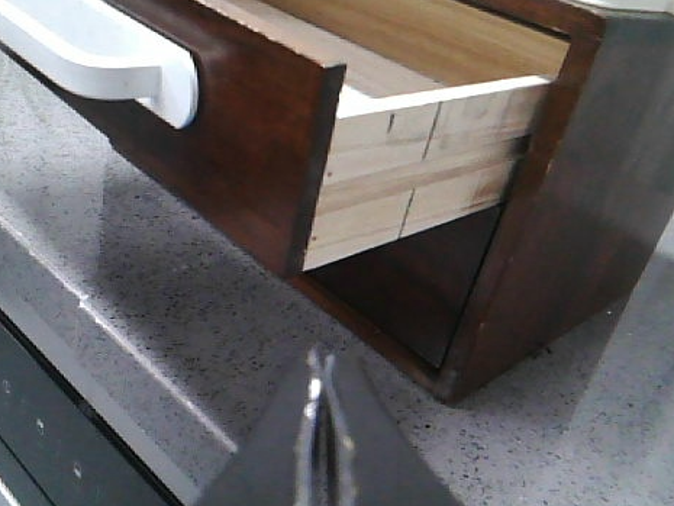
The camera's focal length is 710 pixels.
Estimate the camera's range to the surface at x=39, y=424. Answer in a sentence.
The z-distance from the camera to the surface at x=39, y=424 is 19.3 inches.
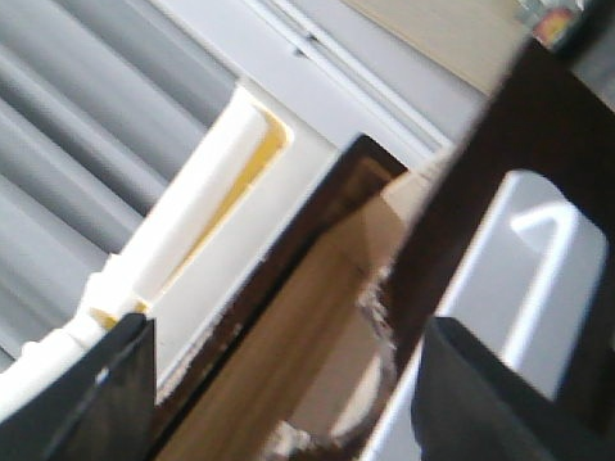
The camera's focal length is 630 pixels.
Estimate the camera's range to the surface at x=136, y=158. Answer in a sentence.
The z-distance from the camera to the surface at x=136, y=158 is 35.3 inches.
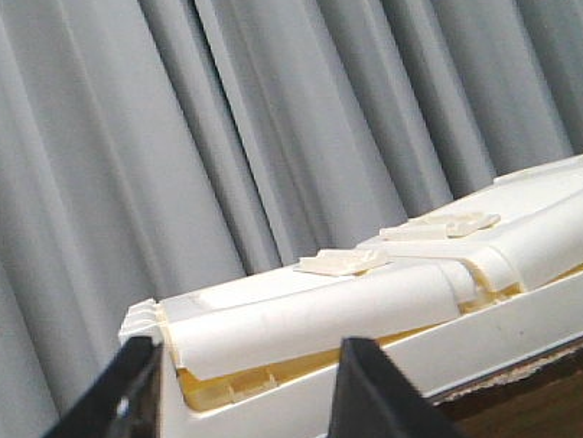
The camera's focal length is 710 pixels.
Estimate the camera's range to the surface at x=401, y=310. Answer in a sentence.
The z-distance from the camera to the surface at x=401, y=310 is 13.0 inches.
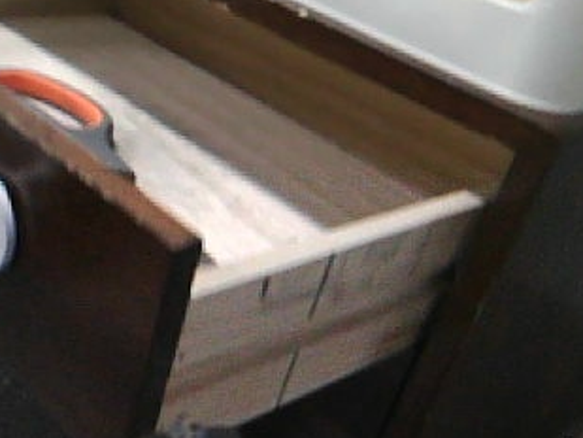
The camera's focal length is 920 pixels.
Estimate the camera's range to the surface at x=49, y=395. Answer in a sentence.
The z-distance from the camera to the surface at x=49, y=395 is 10.2 inches.
